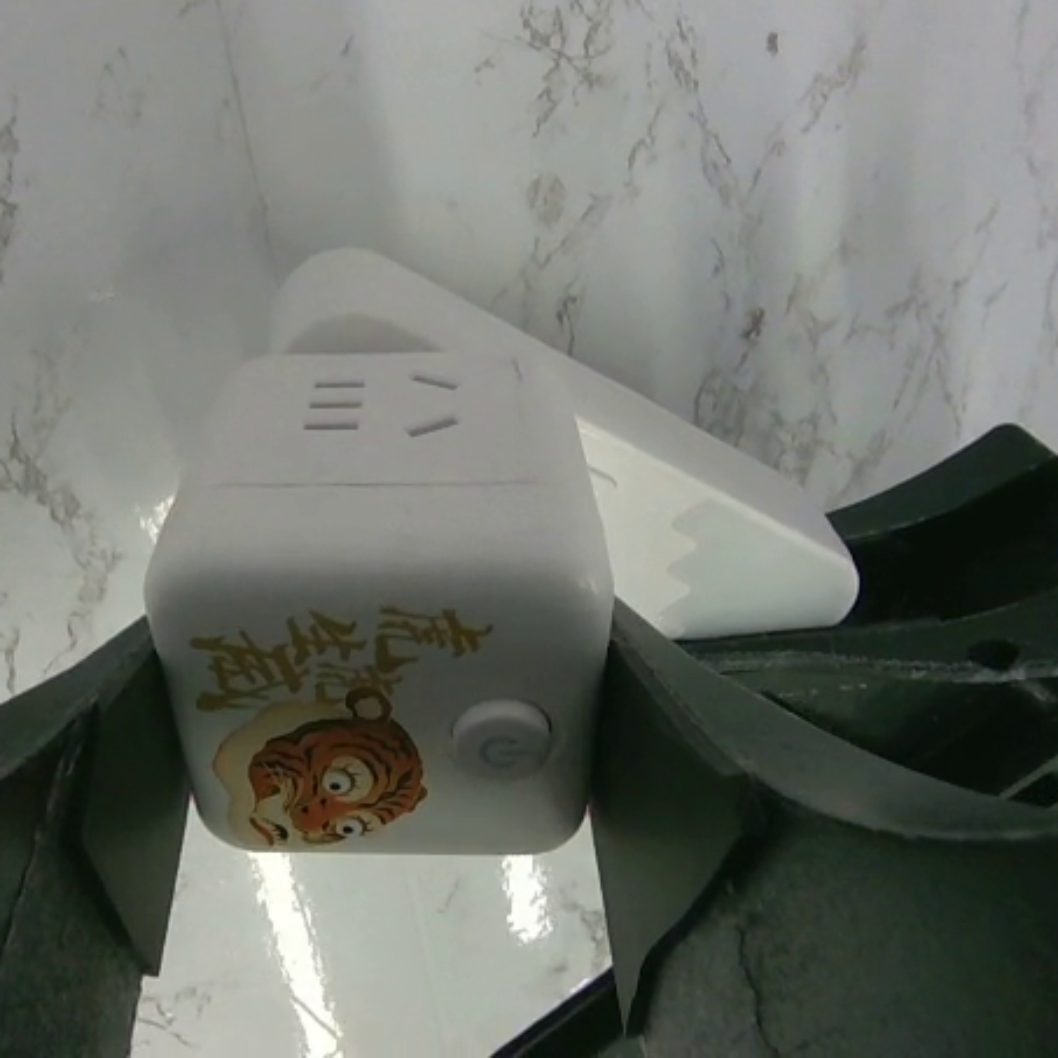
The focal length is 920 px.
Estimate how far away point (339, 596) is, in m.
0.105
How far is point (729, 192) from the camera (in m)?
0.278
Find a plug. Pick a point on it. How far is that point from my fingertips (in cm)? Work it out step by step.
Where the fingertips would meet: pixel (386, 615), depth: about 14.9 cm
Plug: pixel (379, 578), depth: about 10.4 cm
Ahead = object depth - fingertip depth = 10.4 - 14.9 = -4.5 cm
Right of the fingertips: about 0.0 cm
Down from the fingertips: about -1.0 cm
Total distance = sqrt(ahead^2 + right^2 + down^2) = sqrt((-4.5)^2 + 0.0^2 + (-1.0)^2) = 4.6 cm
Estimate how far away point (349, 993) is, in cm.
27.7
